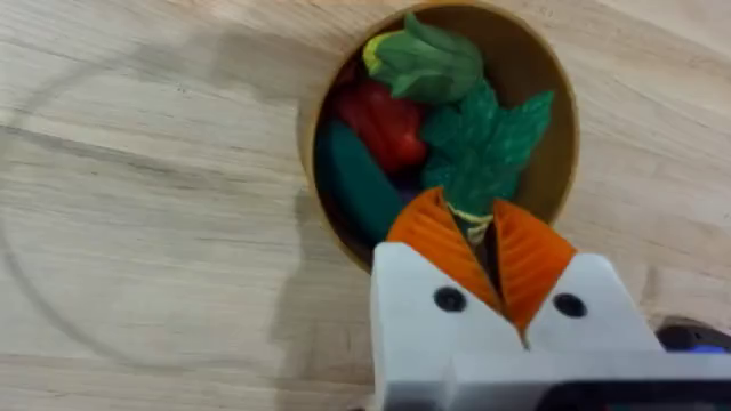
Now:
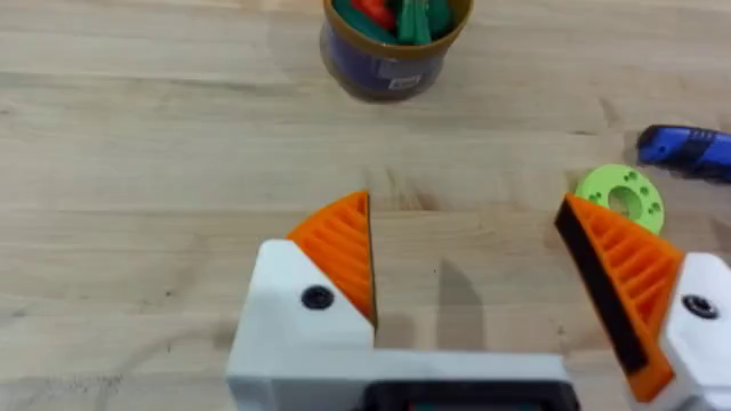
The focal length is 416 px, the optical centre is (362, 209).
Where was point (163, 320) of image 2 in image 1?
out of view
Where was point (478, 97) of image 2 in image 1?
out of view
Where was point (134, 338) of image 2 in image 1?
out of view
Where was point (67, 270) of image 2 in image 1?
out of view
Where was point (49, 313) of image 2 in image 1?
out of view
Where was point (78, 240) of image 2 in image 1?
out of view
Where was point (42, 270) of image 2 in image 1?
out of view
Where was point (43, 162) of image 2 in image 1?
out of view
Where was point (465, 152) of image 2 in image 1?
out of view
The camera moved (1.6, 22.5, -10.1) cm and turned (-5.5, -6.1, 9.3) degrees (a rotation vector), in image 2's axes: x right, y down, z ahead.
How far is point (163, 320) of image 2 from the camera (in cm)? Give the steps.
In image 1: out of view, so can't triangulate
Depth by eye ≈ 30.3 cm
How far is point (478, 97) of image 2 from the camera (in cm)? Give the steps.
In image 1: out of view, so can't triangulate
Depth by eye ≈ 38.6 cm
